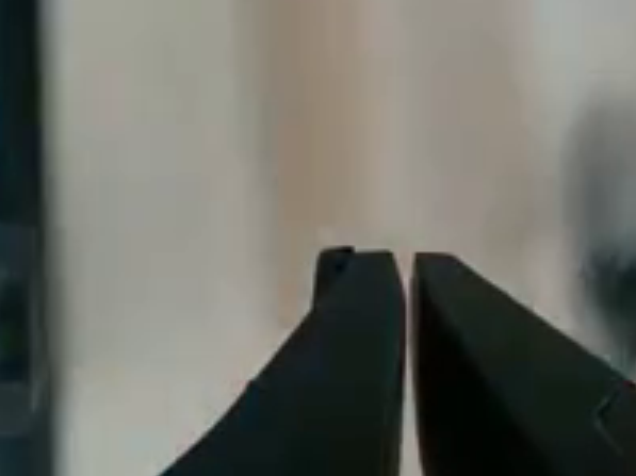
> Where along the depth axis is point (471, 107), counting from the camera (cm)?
26.1
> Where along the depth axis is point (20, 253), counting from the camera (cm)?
29.9
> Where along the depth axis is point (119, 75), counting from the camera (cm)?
29.5
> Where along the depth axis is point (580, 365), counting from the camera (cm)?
8.1
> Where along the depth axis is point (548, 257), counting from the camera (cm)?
25.6
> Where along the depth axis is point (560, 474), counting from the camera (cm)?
6.7
